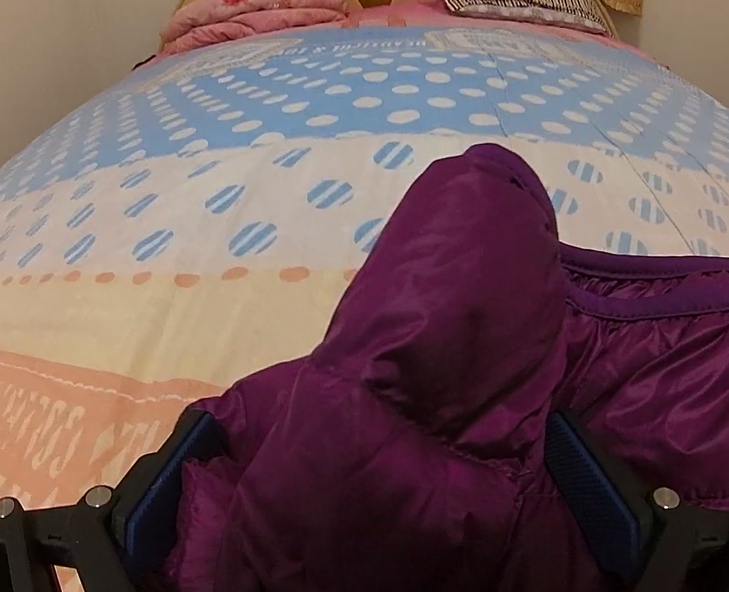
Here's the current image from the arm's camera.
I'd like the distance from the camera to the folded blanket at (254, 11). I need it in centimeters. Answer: 90.4cm.
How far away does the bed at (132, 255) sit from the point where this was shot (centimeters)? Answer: 22.1cm.
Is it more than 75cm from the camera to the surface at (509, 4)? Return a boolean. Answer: True
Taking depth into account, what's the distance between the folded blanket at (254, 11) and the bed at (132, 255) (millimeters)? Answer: 1075mm.
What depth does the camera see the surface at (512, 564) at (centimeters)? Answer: 7.2cm.
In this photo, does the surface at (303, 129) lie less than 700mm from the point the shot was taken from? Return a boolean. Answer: True
